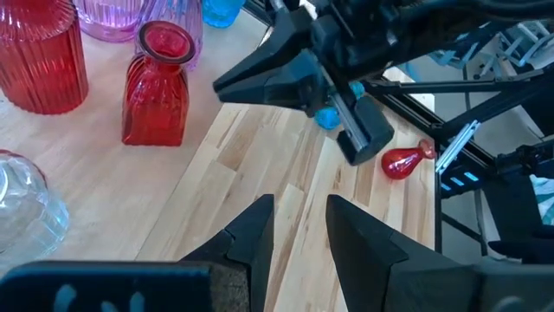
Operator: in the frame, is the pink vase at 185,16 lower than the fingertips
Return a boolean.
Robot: False.
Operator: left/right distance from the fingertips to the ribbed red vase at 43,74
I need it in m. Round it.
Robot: Looks like 0.18 m left.
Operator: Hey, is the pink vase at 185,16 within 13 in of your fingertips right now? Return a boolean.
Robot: True
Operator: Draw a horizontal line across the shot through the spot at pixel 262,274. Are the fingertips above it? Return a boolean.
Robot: True.
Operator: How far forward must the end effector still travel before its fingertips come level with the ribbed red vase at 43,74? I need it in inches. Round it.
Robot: Roughly 4 in ahead of the tips.
